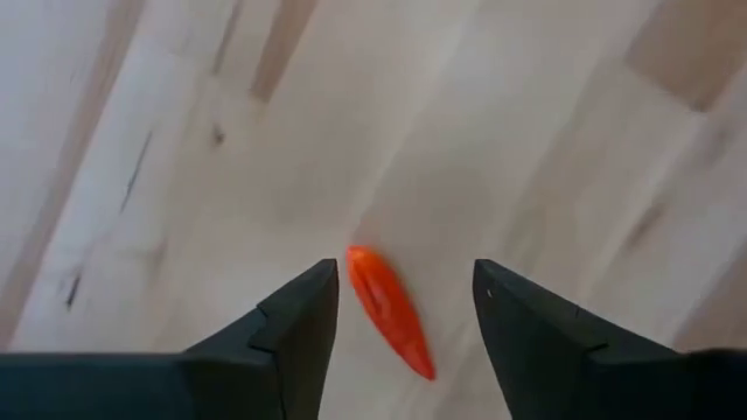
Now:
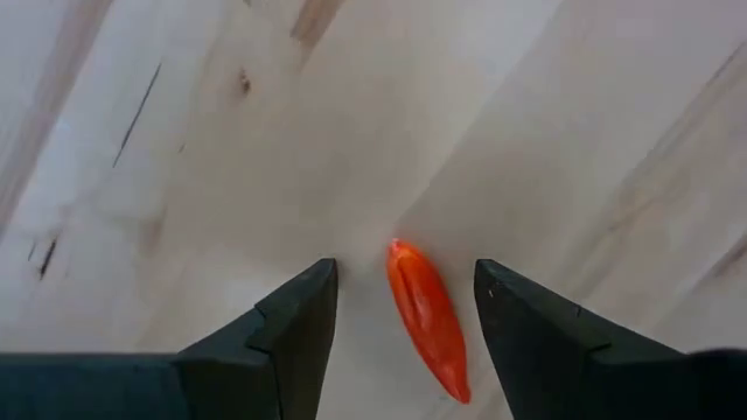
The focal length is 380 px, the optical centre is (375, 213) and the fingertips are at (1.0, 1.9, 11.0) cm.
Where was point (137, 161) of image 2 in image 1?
[141, 206]
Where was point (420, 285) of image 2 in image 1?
[375, 281]
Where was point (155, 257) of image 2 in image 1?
[160, 278]
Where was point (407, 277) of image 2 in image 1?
[364, 274]
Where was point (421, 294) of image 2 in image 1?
[378, 288]
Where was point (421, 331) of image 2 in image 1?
[383, 319]
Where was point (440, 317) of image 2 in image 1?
[398, 307]
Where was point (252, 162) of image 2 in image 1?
[231, 195]
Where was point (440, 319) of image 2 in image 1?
[398, 308]
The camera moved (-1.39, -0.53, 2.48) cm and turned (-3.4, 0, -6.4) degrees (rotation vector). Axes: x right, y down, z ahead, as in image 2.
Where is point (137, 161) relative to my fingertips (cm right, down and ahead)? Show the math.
Match in image 1: (141, 206)
Lens distortion: small
With the camera's turn undone = (141, 206) rotated by (3.4, 0, 6.4) degrees = (143, 157)
Disparity in x = 143 − 137 = 6 px, too small to triangulate
Estimated depth ≈ 9.6 cm
Right of the camera = (x − centre x) × depth / focal length = (137 − 375) × 9.6 / 380 = -6.0 cm
Down from the camera = (y − centre y) × depth / focal length = (161 − 213) × 9.6 / 380 = -1.3 cm
Offset = (right, down, depth) − fingertips = (-6.0, -1.3, 9.6) − (1.0, 1.9, 11.0) = (-7.0, -3.2, -1.4) cm
Between the fingers? no
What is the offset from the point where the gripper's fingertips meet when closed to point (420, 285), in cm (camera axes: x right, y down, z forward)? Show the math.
Match in image 1: (375, 281)
Lens distortion: small
With the camera's turn undone = (375, 281) rotated by (3.4, 0, 6.4) degrees = (369, 258)
Disparity in x = 369 − 420 = -51 px
Pixels from centre = 369 − 375 = -6 px
Depth = (focal length × move right − pixels from centre × move ahead) / disparity = (380 × (-1.39) − (-6) × 2.48) / (-51) = (-528.2 − (-14.88)) / (-51) = -513.32 / (-51) = 10.1 cm
Right of the camera = (x − centre x) × depth / focal length = (420 − 375) × 10.1 / 380 = 1.2 cm
Down from the camera = (y − centre y) × depth / focal length = (285 − 213) × 10.1 / 380 = 1.9 cm
Offset = (right, down, depth) − fingertips = (1.2, 1.9, 10.1) − (1.0, 1.9, 11.0) = (0.2, 0.0, -0.9) cm
Between the fingers? yes
